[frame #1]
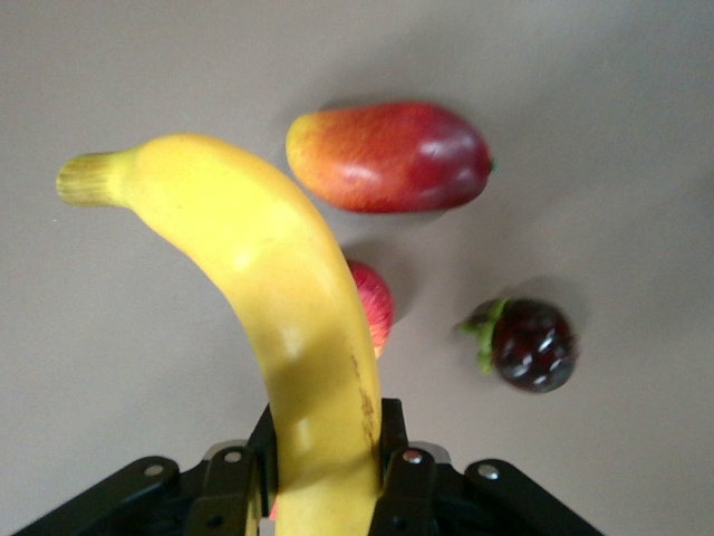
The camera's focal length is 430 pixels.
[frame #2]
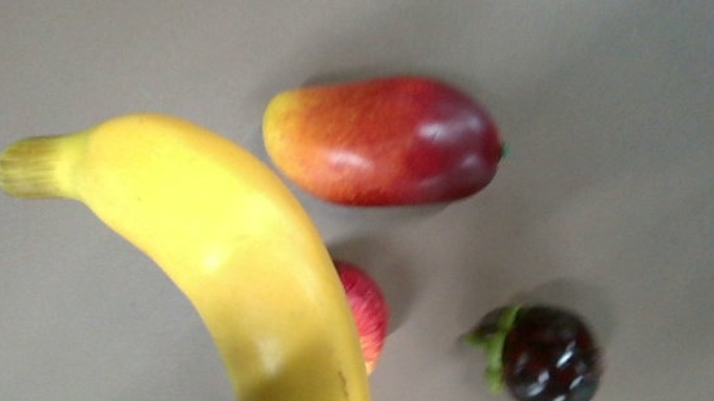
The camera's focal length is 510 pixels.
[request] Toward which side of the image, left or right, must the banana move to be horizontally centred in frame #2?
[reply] Right
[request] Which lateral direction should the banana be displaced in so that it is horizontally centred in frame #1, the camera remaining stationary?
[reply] Right
